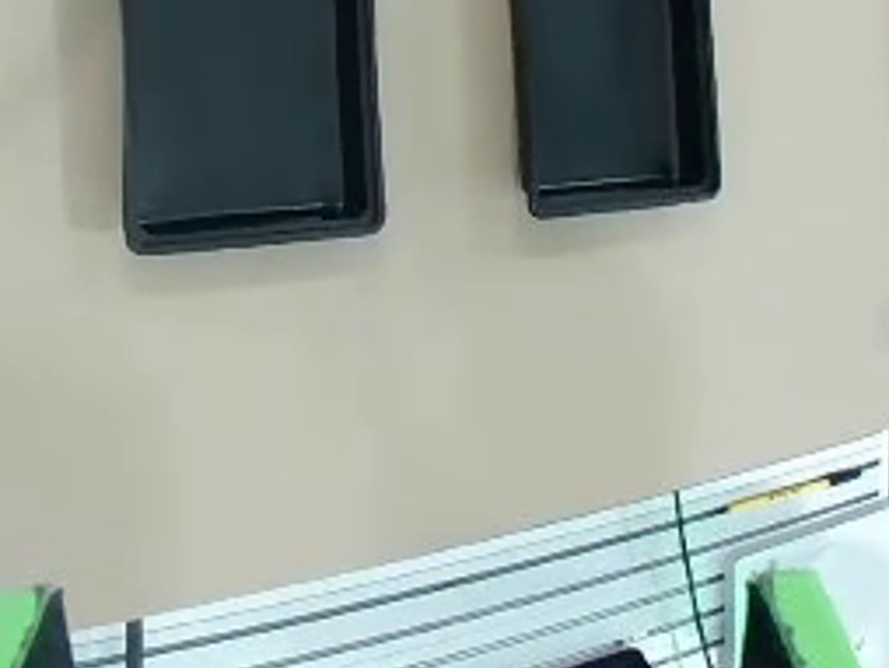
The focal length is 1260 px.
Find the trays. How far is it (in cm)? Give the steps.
Pixel: (246, 57)
Opposite edges: (125, 62), (373, 53)
Span in pixels = sqrt((373 - 125)^2 + (62 - 53)^2) = 248 px
Real span ≈ 13.0 cm
Depth = focal length * real span / span in pixels = 1260 * 13.0 / 248 = 66.0 cm
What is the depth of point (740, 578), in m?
1.00
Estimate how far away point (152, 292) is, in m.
0.64
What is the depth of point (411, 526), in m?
0.71
